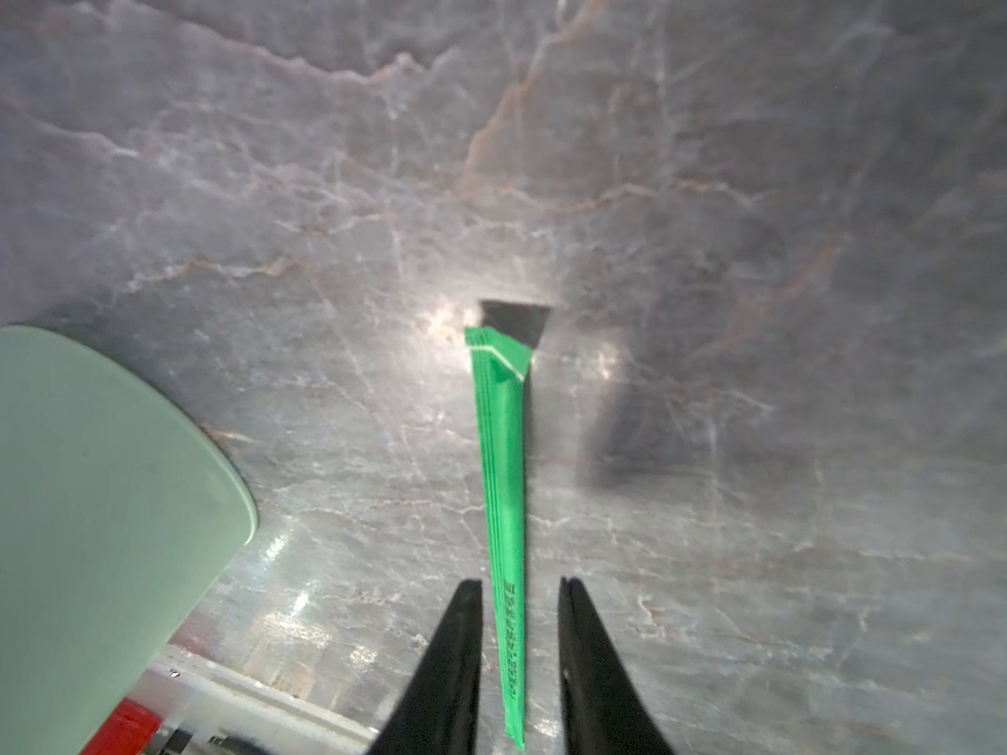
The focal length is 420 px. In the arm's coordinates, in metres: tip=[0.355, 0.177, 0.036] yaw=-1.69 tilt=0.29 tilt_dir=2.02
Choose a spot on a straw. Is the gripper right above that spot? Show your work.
Straw: at (499, 458)
Where the gripper would land: (539, 518)
Gap right in the picture ~ -0.010 m
Gap up in the picture ~ 0.022 m
Picture right, in the arm's axes = (cos(yaw), sin(yaw)) = (cos(-1.69), sin(-1.69)) = (-0.119, -0.993)
Picture up, in the arm's axes = (-sin(yaw), cos(yaw)) = (0.993, -0.119)
Move = gap right * picture right + gap up * picture up = -0.010 * (-0.119, -0.993) + 0.022 * (0.993, -0.119) = (0.023, 0.007) m
Goal = tip + move = (0.355, 0.177) + (0.023, 0.007) = (0.378, 0.184) m
Length of the move = sqrt(0.023**2 + 0.007**2) = 0.024 m
Lined up (within 0.02 m)? 0.024 >= 0.02, so no
